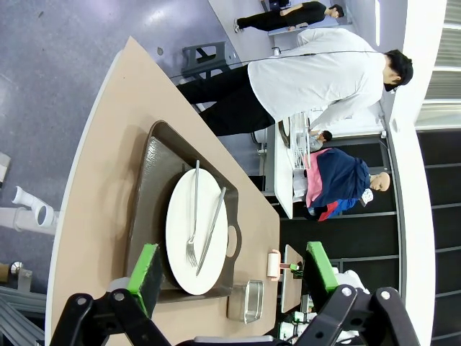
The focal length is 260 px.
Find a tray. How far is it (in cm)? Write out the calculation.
Pixel: (168, 155)
Edge pixels: (176, 301), (197, 152)
Apparent size = sqrt((197 - 176)^2 + (301 - 152)^2) = 150 px
Actual size ≈ 28.3 cm
Distance = focal length * actual size / apparent size = 260 * 28.3 / 150 = 49.1 cm
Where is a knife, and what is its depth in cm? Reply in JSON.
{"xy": [223, 191], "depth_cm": 61.5}
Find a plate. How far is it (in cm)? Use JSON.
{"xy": [180, 215], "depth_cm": 46.7}
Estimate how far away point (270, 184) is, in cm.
153.8
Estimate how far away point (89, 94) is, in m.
1.218
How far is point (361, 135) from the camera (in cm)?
516.2
